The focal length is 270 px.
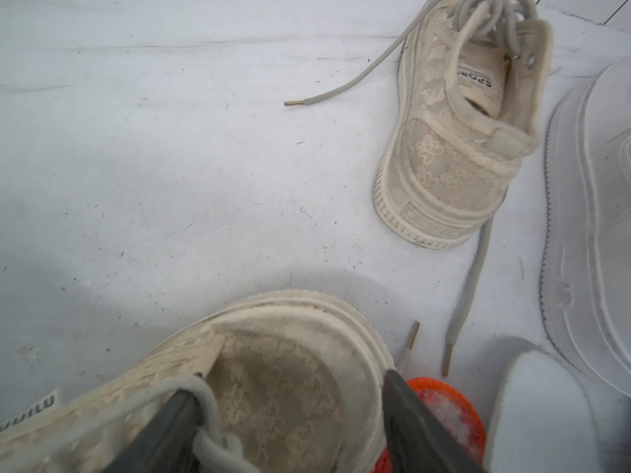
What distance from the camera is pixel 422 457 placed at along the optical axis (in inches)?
2.76

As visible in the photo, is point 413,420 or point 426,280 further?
point 426,280

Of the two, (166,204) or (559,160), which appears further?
(559,160)

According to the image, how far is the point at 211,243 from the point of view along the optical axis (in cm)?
18.8

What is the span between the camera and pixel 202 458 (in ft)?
0.263

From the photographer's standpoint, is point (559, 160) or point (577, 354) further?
point (559, 160)

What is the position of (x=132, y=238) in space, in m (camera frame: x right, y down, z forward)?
(-0.133, 0.001, 0.182)

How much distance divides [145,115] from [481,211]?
0.272 meters

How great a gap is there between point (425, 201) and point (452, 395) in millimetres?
111

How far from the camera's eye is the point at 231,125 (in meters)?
0.230

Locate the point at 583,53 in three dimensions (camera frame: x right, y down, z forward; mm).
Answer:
(311, -199, 336)

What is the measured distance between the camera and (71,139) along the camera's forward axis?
0.205 metres

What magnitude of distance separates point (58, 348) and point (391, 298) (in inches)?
8.50

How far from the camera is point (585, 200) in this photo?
19.9 cm

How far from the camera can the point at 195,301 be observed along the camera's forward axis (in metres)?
0.172

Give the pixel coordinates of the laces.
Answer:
(208, 409)

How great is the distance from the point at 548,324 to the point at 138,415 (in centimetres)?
24.2

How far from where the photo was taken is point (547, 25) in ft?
0.578
